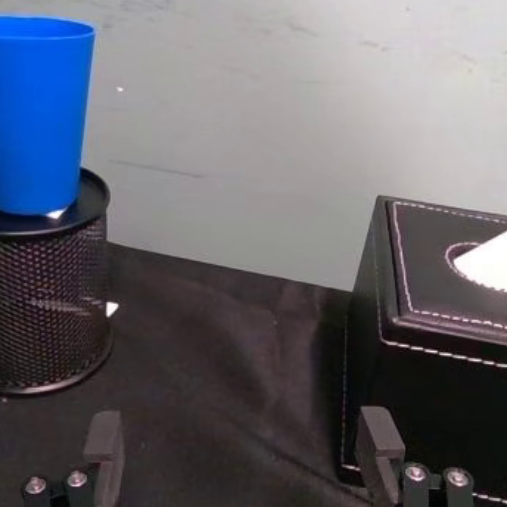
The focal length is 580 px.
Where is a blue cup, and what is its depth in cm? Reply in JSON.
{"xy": [24, 67], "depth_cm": 23.0}
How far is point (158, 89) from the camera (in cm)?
65.9
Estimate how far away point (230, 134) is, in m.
0.660
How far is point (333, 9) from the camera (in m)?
0.570
